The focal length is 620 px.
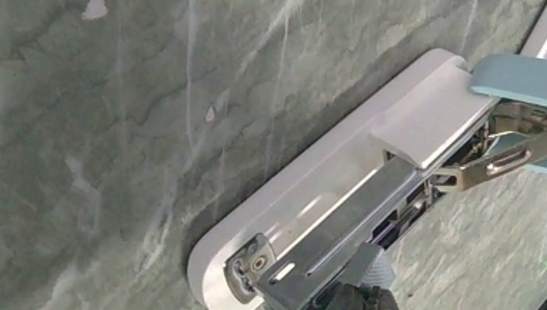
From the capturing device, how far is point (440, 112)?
169 mm

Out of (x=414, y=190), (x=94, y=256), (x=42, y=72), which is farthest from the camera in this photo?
(x=414, y=190)

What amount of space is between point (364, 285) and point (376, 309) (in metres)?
0.02

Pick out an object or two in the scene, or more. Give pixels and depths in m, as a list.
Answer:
- stapler [333,186]: 0.163 m

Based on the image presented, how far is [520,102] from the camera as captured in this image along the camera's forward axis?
0.566ft

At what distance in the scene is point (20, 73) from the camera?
113mm

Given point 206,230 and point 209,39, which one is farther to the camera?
point 206,230

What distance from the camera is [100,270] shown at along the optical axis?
5.59 inches

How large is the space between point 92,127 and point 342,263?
64mm

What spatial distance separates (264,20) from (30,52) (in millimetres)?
49

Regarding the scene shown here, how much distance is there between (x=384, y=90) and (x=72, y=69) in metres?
0.09

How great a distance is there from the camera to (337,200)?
16.0 cm

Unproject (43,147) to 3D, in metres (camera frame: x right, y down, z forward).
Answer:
(-0.040, -0.001, 0.121)

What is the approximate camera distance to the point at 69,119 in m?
0.12

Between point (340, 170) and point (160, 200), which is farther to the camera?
point (340, 170)

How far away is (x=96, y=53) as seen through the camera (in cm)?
12.0

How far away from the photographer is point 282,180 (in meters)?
0.16

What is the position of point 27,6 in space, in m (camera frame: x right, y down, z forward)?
(-0.038, -0.023, 0.110)
